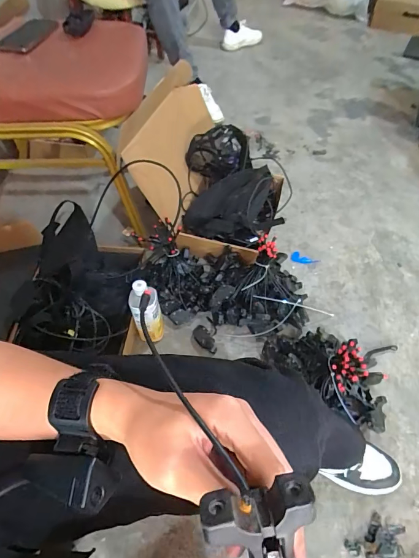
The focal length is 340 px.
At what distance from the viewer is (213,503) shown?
0.15 m

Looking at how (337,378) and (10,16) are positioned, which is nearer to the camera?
(337,378)

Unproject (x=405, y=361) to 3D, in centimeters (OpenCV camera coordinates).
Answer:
(49.5, 20.8, 86.2)

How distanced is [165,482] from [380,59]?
2535mm

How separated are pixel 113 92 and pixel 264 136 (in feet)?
2.88

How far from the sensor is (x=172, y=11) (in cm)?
115.0

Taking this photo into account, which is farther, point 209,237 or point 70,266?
point 209,237

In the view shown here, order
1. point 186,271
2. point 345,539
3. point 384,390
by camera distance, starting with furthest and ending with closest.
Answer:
point 186,271 → point 384,390 → point 345,539

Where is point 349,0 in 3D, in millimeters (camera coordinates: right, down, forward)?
(844, -1681, 2113)

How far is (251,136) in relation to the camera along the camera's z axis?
55.45 inches

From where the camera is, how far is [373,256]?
41.86 inches

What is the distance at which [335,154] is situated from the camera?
140.4cm

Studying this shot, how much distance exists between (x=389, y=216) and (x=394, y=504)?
0.85 m

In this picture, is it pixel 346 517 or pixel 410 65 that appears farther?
pixel 410 65

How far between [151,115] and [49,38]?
265mm

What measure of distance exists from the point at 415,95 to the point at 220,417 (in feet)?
6.99

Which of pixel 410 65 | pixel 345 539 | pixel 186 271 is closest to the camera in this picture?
pixel 345 539

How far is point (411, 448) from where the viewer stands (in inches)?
28.76

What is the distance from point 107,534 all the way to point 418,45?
225.3cm

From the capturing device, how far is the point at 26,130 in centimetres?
73.6

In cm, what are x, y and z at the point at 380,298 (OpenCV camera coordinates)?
(48.7, 5.6, 97.5)

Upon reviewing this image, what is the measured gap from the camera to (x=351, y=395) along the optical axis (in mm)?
753

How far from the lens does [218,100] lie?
151.4 cm
